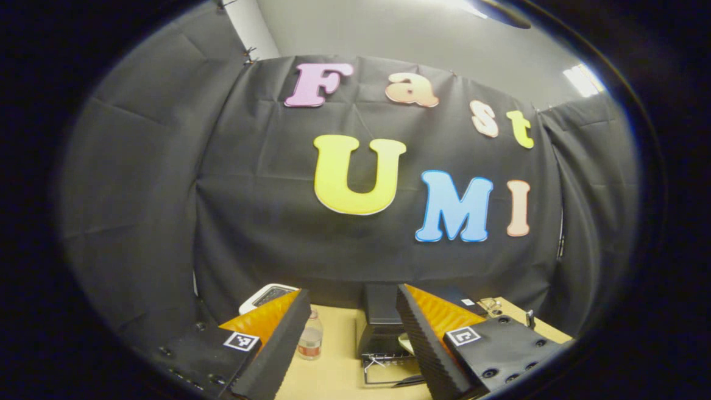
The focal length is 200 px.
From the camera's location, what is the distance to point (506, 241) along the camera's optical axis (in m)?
0.709

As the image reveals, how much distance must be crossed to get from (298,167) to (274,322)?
26.73 inches

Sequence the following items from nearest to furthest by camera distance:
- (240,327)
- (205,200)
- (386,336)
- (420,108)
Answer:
(240,327), (386,336), (205,200), (420,108)

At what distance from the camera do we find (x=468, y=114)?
2.418 feet

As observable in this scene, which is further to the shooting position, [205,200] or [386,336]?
[205,200]

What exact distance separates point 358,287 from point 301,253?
0.269 metres

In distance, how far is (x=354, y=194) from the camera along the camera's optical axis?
69.9 cm

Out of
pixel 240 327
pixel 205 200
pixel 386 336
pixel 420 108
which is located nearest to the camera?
pixel 240 327

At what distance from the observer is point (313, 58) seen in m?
0.772

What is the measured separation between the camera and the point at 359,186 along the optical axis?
2.362ft

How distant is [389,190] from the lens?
0.701 m

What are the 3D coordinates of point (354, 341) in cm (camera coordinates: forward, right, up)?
(46.3, 0.5, -50.5)

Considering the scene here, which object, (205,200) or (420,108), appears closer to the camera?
(205,200)

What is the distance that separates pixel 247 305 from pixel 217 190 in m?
0.534

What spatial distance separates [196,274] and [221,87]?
3.301 ft

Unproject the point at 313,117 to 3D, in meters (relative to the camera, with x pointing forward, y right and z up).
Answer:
(0.735, -0.172, 0.393)

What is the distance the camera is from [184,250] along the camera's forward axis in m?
0.496

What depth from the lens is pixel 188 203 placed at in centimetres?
54.7

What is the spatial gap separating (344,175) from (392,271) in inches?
17.66

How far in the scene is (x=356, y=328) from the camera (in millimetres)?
522

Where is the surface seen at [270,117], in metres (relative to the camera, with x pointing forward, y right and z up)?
(0.721, -0.367, 0.412)

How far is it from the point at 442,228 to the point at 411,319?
690 millimetres
